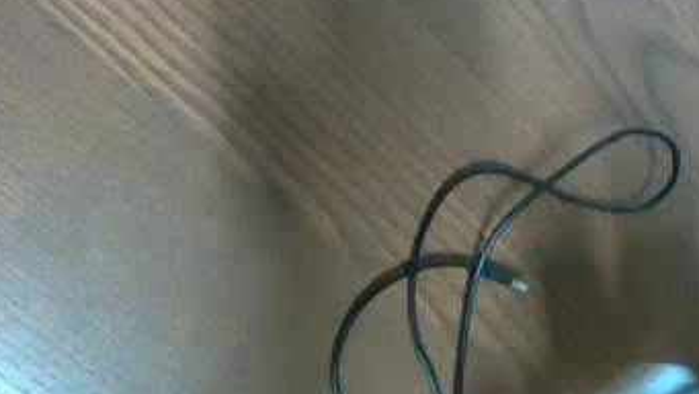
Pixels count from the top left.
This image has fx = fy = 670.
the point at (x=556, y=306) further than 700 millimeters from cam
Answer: nope
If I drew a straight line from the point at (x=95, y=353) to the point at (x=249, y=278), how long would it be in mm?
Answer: About 86 millimeters apart.
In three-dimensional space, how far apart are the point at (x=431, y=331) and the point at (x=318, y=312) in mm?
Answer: It comes to 72 millimeters.
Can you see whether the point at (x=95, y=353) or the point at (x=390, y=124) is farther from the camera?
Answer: The point at (x=390, y=124).
